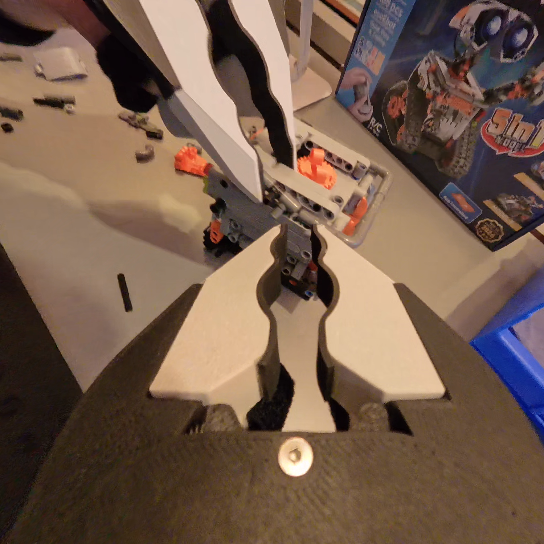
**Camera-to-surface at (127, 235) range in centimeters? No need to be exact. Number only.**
25

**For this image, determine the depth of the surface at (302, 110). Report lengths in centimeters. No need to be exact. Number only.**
39

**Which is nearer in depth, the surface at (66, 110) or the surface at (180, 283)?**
surface at (180, 283)

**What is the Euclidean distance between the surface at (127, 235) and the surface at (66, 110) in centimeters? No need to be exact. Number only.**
17

